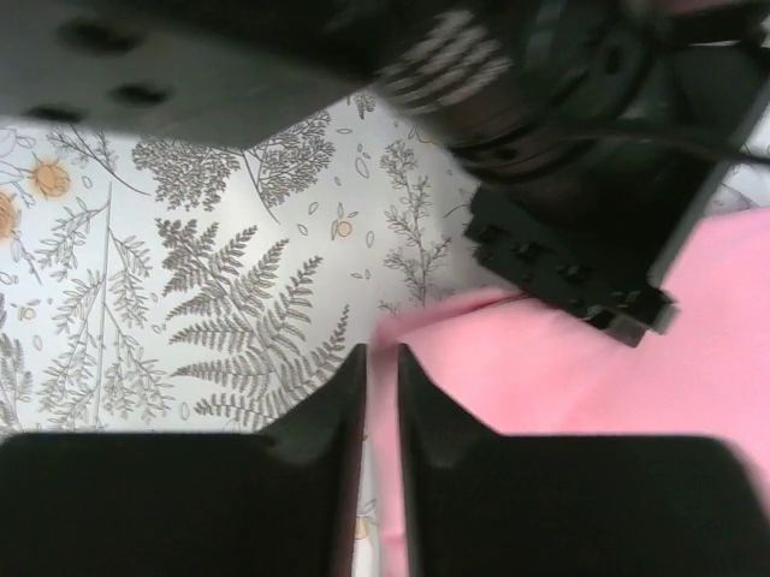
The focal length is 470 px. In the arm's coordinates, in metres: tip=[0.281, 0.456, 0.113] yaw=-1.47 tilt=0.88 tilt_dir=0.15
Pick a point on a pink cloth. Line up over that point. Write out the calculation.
Pink cloth: at (520, 363)
Spot straight below the gripper: (393, 333)
Offset right in the picture ≈ 0.060 m
Offset up in the picture ≈ -0.013 m
Picture right, in the arm's axes = (cos(yaw), sin(yaw)) = (cos(-1.47), sin(-1.47)) = (0.101, -0.995)
Picture up, in the arm's axes = (-sin(yaw), cos(yaw)) = (0.995, 0.101)
Move = offset right · picture right + offset up · picture up = 0.060 · (0.101, -0.995) + (-0.013) · (0.995, 0.101) = (-0.007, -0.061) m
Goal = tip + move = (0.281, 0.456) + (-0.007, -0.061) = (0.274, 0.395) m
Length of the move = √((-0.007)² + (-0.061)²) = 0.061 m
Lined up already (within 0.02 m)? 0.061 ≥ 0.02, so no
